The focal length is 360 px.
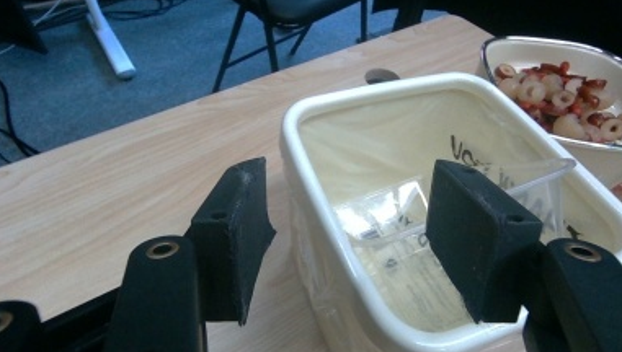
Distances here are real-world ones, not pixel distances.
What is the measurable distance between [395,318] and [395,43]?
0.499 m

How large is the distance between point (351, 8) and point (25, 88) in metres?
1.474

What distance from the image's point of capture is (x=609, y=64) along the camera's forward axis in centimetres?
31.8

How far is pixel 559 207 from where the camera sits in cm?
20.8

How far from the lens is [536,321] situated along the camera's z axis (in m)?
0.069

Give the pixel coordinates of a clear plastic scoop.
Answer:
(547,196)

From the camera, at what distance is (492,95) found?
24.2cm

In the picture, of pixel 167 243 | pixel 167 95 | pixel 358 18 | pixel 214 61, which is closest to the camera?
pixel 167 243

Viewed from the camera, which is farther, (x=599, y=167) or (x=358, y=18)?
(x=358, y=18)

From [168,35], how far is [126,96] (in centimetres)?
44.3

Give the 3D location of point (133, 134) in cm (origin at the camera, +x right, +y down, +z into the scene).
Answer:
(-19.8, -4.7, 39.8)

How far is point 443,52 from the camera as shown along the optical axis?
541 millimetres

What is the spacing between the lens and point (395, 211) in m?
0.317

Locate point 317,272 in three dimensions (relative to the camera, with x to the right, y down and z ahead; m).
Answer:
(0.004, 0.052, 0.188)

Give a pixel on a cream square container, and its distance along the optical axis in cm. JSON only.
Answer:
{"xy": [402, 277], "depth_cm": 28.4}

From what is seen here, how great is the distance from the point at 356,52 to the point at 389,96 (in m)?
0.317

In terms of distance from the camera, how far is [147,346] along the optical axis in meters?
0.050

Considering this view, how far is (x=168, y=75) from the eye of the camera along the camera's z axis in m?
1.435

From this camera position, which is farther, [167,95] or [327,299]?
[167,95]
